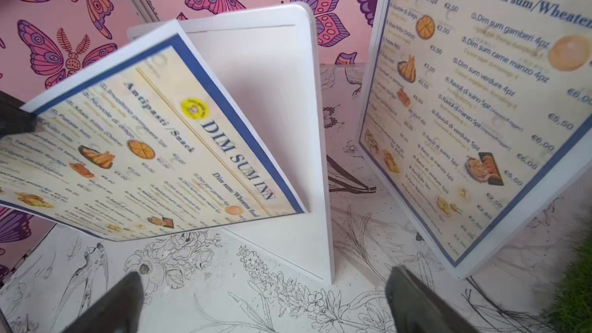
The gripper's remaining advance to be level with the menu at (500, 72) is 13.0 cm.
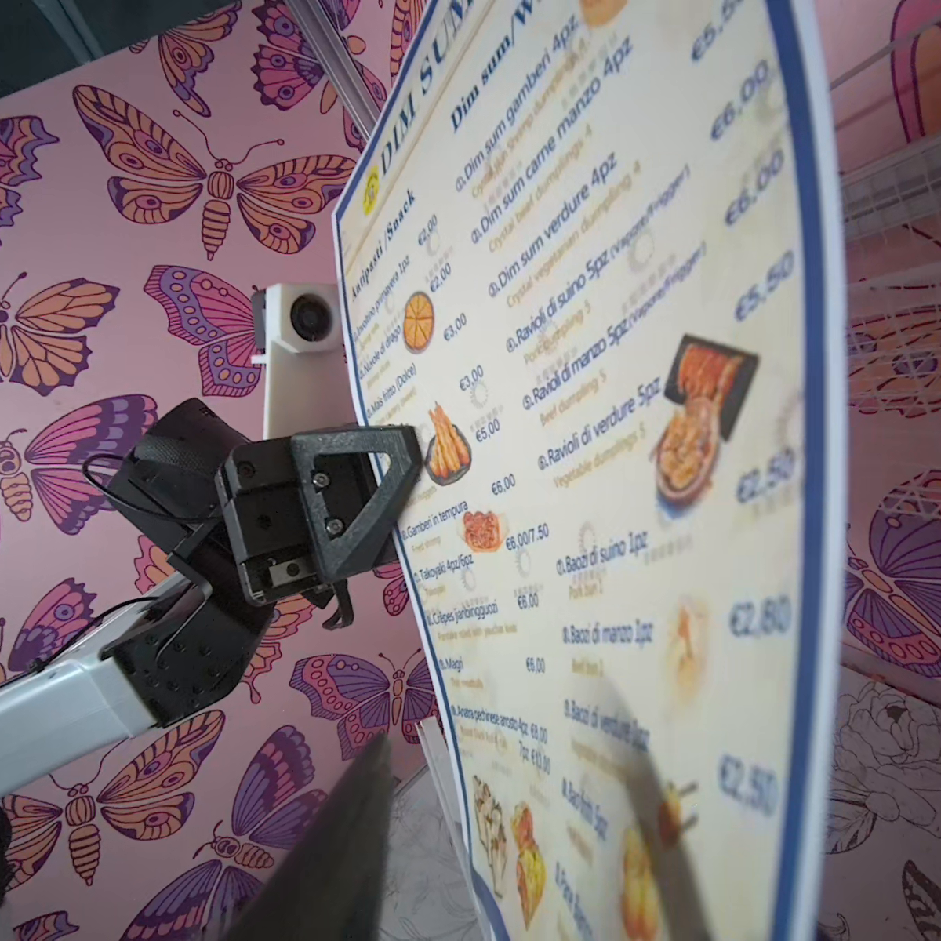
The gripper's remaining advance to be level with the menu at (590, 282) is 6.0 cm.
